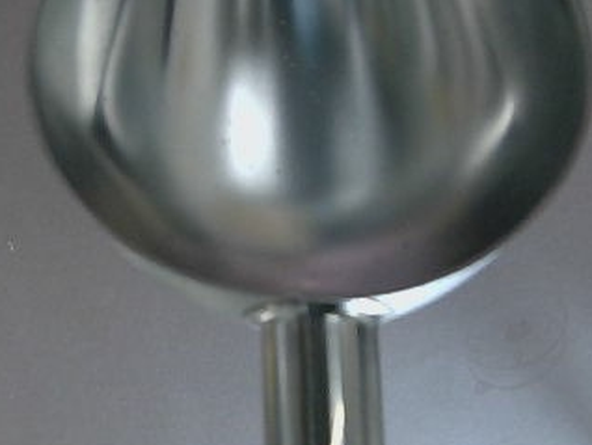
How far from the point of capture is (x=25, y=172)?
382 millimetres

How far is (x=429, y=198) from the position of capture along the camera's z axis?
12.6cm

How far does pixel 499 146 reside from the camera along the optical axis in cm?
13.2

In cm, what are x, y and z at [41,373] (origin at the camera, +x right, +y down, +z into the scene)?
(-13.3, 7.9, 44.3)

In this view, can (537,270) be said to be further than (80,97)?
Yes

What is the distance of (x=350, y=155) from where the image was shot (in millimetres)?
122

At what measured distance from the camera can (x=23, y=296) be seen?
416 mm

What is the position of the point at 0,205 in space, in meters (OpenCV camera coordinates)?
(-0.135, -0.008, 0.388)

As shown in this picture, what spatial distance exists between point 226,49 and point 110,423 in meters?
0.384

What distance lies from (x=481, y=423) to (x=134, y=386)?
0.211 metres

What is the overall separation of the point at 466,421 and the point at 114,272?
237 millimetres

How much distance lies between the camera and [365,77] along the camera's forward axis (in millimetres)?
123

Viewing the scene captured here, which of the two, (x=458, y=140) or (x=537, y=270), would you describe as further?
(x=537, y=270)

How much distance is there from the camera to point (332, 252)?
0.394ft

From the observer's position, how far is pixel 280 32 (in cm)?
12.2

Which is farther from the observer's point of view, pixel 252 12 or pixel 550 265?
pixel 550 265

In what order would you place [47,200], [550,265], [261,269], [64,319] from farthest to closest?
[550,265] → [64,319] → [47,200] → [261,269]

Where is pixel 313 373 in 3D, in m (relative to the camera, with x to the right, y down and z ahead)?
(0.002, 0.019, 0.108)

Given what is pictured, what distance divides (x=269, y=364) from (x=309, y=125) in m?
0.034

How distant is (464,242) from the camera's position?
0.130 meters

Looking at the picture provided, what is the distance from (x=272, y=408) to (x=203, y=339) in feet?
1.140

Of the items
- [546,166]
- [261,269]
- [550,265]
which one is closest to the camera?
[261,269]

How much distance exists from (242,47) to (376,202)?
2.9cm
